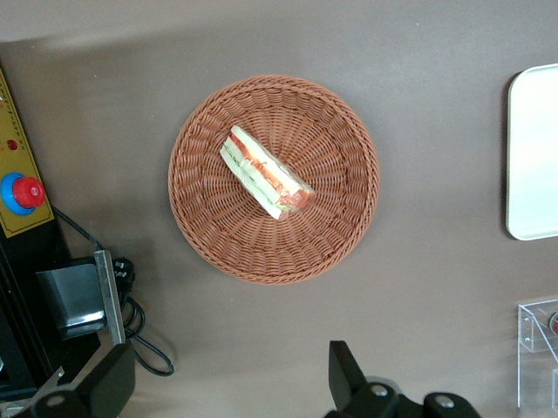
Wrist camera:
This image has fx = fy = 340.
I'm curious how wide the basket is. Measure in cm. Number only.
29.1
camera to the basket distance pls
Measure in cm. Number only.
48.8
